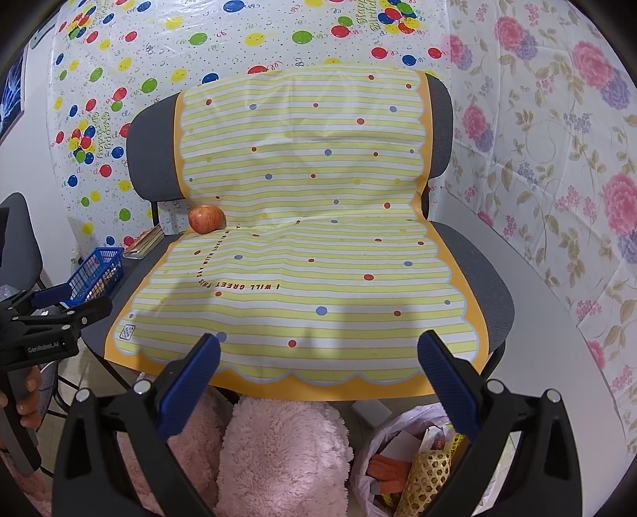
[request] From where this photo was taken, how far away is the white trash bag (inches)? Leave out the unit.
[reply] 15
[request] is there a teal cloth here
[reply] No.
